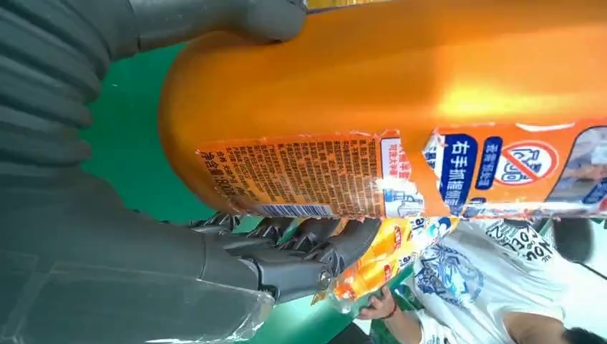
Determine whether pixel (118, 155) or pixel (426, 235) is closer to the camera. Answer: pixel (118, 155)
Depth estimate for pixel (138, 155), please. Report lengths in inches. Answer: 8.6
Please verify whether the lens is less than 10 inches from pixel (124, 150). (yes/no) Answer: Yes
